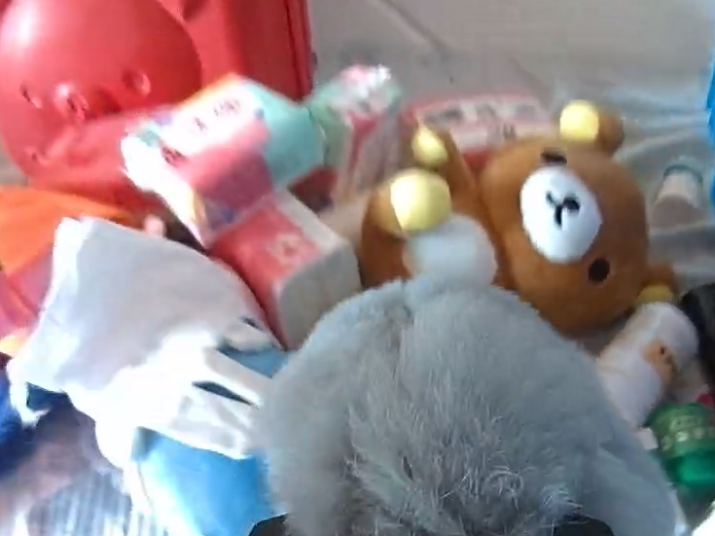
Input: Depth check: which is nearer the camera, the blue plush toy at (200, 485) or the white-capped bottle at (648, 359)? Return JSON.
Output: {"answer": "blue plush toy"}
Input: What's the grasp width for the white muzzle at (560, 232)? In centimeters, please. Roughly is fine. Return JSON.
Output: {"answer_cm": 5}
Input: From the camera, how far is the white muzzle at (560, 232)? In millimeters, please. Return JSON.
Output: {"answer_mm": 290}
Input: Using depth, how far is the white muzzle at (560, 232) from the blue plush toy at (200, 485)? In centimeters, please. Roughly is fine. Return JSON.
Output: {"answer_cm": 20}
